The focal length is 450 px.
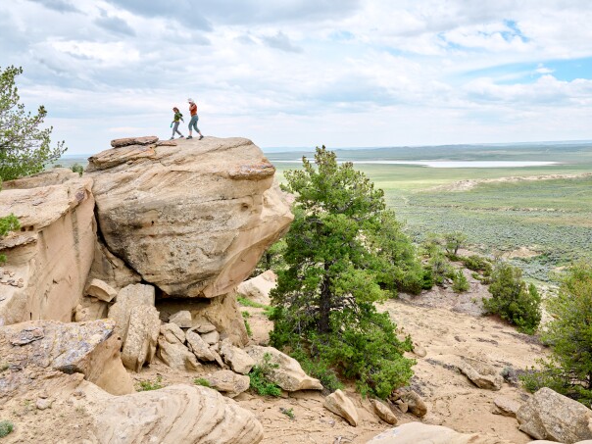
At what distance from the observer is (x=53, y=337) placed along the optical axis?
10016mm

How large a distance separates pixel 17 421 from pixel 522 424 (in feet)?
55.0

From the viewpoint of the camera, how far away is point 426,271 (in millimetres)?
39525

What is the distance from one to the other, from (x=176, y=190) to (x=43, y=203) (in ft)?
13.7

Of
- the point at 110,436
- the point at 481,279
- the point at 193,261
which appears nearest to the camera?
the point at 110,436

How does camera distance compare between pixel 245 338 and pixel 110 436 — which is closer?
pixel 110 436

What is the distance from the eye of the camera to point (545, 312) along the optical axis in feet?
114

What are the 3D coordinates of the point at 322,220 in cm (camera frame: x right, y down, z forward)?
(115, -8, 1889)

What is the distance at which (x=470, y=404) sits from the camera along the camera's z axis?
64.4 feet

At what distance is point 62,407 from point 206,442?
9.46ft

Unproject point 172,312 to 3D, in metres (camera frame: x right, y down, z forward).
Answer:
(-4.81, 3.53, 17.52)

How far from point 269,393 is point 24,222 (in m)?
8.97

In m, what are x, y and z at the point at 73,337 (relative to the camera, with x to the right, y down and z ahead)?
(-4.99, 2.59, 10.07)

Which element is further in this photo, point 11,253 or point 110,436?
point 11,253

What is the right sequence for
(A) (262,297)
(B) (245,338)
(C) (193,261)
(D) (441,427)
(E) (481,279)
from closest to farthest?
1. (D) (441,427)
2. (C) (193,261)
3. (B) (245,338)
4. (A) (262,297)
5. (E) (481,279)

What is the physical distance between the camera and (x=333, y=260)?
18410 mm

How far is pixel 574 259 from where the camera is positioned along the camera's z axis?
54.5 metres

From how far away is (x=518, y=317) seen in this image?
32.2 meters

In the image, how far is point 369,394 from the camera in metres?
17.1

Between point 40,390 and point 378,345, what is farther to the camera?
point 378,345

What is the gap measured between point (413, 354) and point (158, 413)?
19.4m

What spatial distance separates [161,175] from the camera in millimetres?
16288

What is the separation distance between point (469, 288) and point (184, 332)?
3008 centimetres
